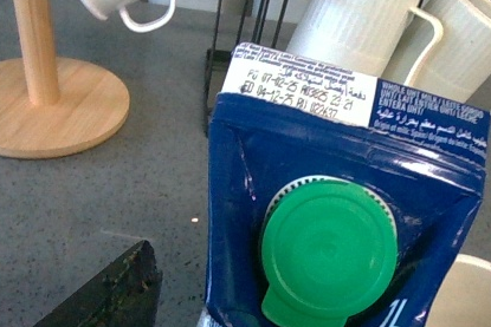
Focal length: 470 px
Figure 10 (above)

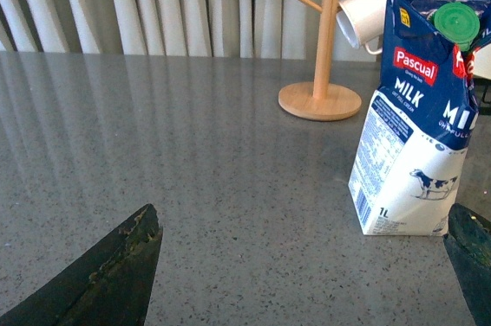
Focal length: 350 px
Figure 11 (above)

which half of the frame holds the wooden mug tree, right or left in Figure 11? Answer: Right
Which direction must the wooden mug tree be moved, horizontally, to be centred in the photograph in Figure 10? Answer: Right
